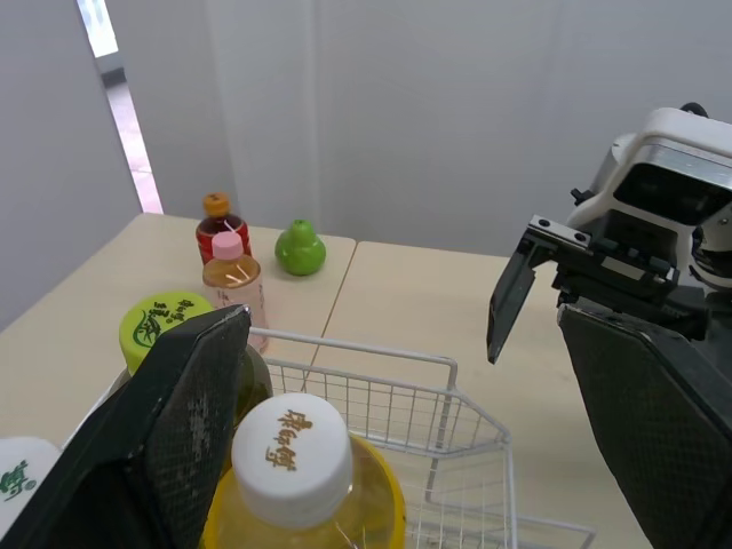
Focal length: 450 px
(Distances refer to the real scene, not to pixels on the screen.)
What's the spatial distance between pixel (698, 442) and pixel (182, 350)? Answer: My estimate is 76mm.
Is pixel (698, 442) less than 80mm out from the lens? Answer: Yes
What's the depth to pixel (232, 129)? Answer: It's 859mm away.
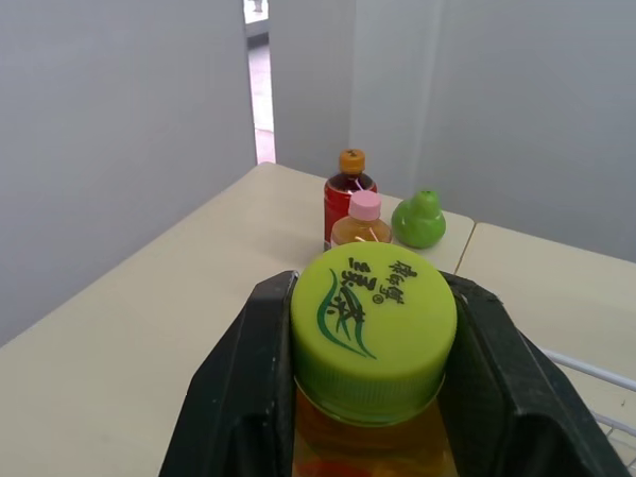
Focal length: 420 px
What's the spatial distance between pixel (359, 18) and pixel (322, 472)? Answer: My estimate is 792mm.
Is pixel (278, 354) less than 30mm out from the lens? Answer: No
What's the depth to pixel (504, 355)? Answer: It's 64mm away.
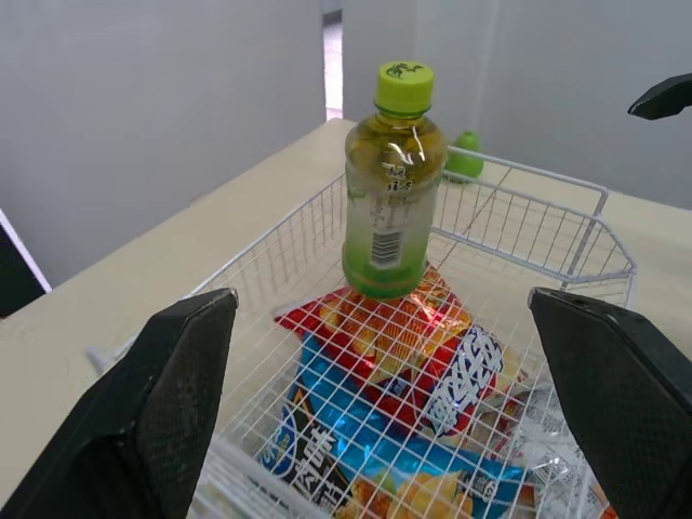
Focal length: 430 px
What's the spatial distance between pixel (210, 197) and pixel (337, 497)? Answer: My estimate is 553mm.
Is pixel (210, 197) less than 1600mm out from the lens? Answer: Yes
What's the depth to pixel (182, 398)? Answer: It's 69mm away.
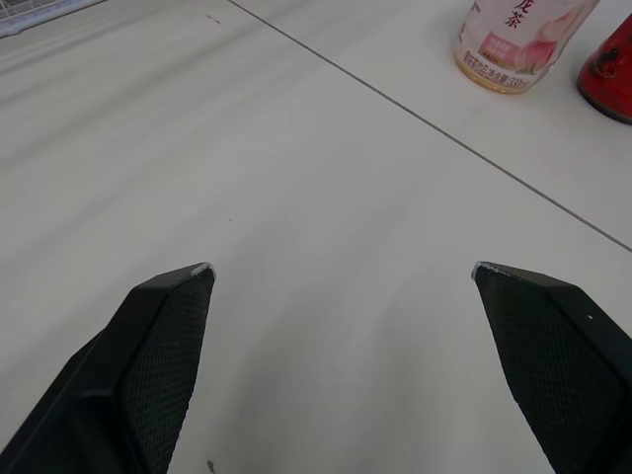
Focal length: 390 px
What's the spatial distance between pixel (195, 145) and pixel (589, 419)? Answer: My estimate is 180mm.
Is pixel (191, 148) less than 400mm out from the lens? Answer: Yes
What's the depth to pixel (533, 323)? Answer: It's 76mm away.
